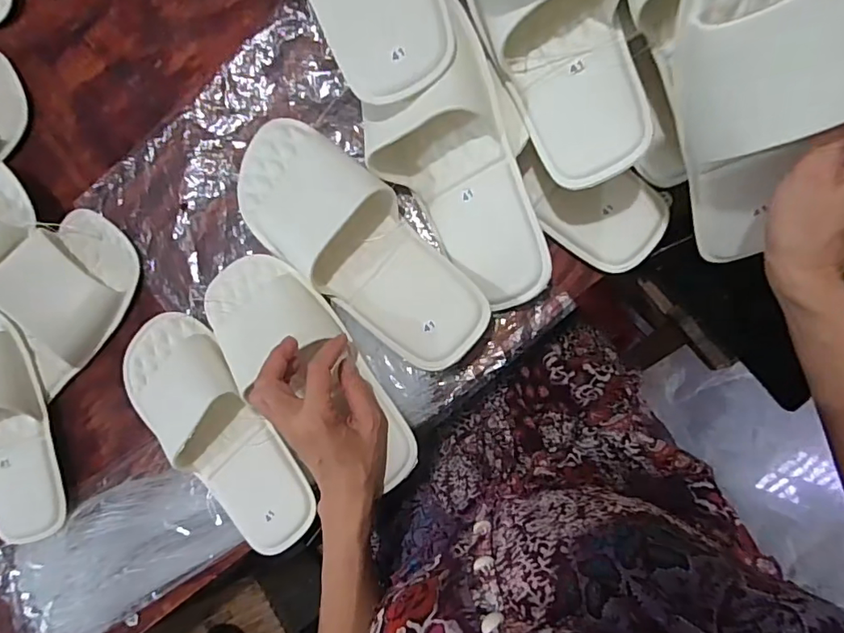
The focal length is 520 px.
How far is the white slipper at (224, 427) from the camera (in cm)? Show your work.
Opposite edges: (143, 324), (291, 547)
Actual size across the line of sight ≈ 23.8 cm
Size in pixels = sqrt((291 - 143)^2 + (547 - 324)^2) = 268 px
Distance from the camera = focal length * actual size / size in pixels = 520 * 23.8 / 268 = 46.2 cm
